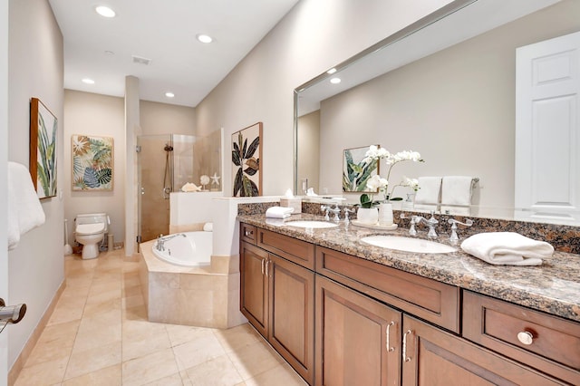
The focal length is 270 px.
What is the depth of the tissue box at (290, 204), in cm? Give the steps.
Edge pixels: (279, 205), (302, 205)
Actual size ~ 19.1 cm
Size in the image = 302 - 279 = 23 px
Distance from the camera = focal length * actual size / size in the image = 270 * 19.1 / 23 = 224.2 cm
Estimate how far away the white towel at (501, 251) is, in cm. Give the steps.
Edge pixels: (460, 248), (554, 248)
Actual size ~ 28.9 cm
Size in the image = 554 - 460 = 94 px
Distance from the camera = focal length * actual size / size in the image = 270 * 28.9 / 94 = 83.0 cm
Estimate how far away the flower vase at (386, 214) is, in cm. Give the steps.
Edge pixels: (385, 202), (385, 226)
Actual size ~ 13.7 cm
Size in the image = 226 - 202 = 24 px
Distance from the camera = focal length * actual size / size in the image = 270 * 13.7 / 24 = 154.1 cm
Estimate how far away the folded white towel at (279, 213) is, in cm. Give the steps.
Edge pixels: (265, 211), (292, 213)
Actual size ~ 19.7 cm
Size in the image = sqrt((292 - 265)**2 + (213 - 211)**2) = 27 px
Distance from the camera = focal length * actual size / size in the image = 270 * 19.7 / 27 = 197.0 cm
